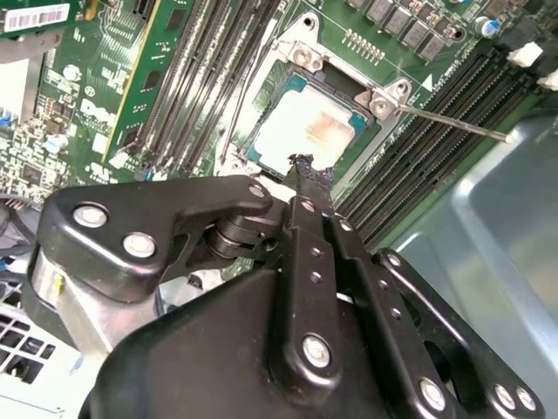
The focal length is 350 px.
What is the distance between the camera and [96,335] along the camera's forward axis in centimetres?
6.3

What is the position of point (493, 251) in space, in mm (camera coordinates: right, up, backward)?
(101, -21, -161)

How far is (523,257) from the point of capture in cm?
14.7

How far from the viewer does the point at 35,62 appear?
0.562 feet

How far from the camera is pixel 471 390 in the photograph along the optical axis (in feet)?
0.279

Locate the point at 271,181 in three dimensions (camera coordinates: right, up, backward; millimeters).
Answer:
(-3, 16, -202)

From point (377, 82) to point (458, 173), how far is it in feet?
0.238

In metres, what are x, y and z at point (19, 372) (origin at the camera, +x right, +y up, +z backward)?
(-0.164, -0.104, -0.217)

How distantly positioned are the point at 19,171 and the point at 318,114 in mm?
189

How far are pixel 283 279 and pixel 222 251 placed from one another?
34 millimetres

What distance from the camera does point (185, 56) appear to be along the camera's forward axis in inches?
6.58

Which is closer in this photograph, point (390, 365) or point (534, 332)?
point (390, 365)

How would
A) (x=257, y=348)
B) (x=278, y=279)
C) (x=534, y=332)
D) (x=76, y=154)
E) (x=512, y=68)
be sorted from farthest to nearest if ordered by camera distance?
(x=76, y=154)
(x=512, y=68)
(x=534, y=332)
(x=278, y=279)
(x=257, y=348)

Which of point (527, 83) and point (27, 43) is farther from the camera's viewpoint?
point (527, 83)

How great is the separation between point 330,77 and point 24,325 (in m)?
0.257

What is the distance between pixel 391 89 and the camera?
173 mm

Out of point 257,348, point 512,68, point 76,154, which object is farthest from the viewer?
point 76,154

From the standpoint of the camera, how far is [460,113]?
0.176 m

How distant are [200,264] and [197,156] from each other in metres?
0.108

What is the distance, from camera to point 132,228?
2.85 inches

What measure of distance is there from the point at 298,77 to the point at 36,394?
247 mm

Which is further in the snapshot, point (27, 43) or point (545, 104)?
point (545, 104)

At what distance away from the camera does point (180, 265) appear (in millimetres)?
100
